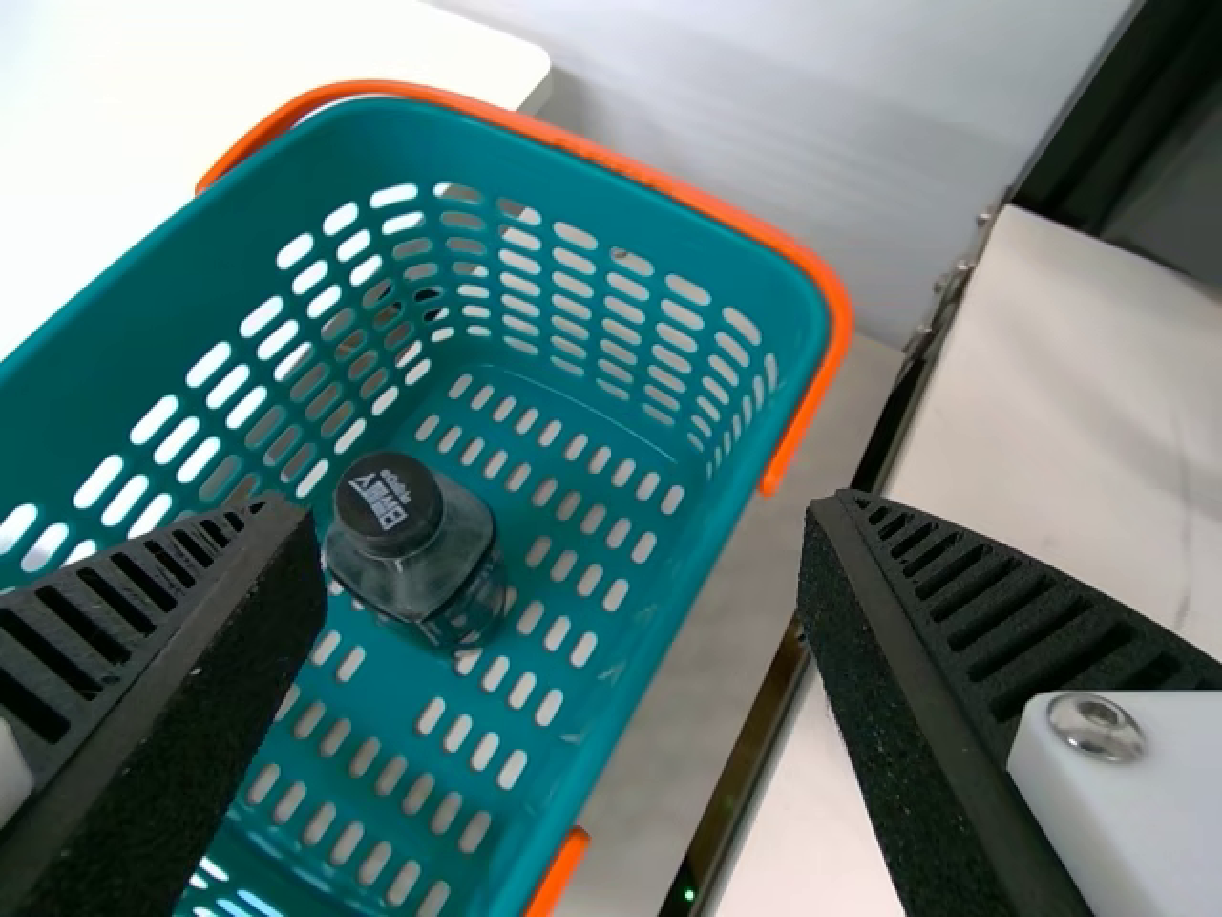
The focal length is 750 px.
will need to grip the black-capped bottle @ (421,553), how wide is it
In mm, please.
65 mm
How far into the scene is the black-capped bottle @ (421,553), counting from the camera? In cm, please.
30.5 cm
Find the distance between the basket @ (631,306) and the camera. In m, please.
0.413 m
